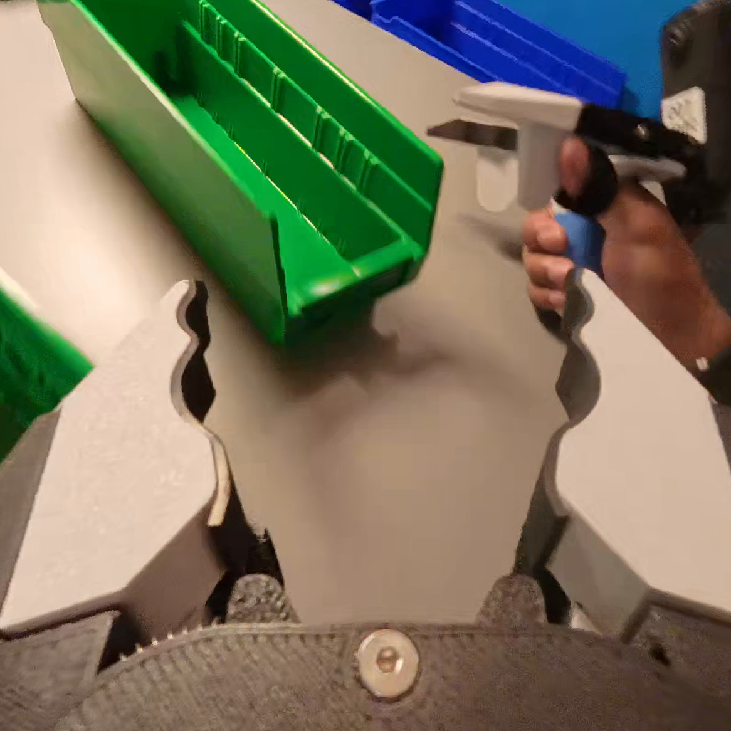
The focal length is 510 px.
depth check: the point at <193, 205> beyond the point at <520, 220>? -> No
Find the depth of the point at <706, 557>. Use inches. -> 2.5 inches
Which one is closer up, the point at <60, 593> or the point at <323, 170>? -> The point at <60, 593>
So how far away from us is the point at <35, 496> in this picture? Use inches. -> 3.0 inches
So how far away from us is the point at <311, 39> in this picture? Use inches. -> 19.4 inches
